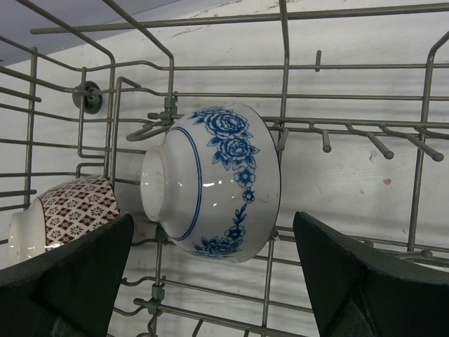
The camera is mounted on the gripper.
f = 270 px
> I need to know whether the blue-and-white patterned bowl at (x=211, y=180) is less than 2 in from the hand's fingertips.
yes
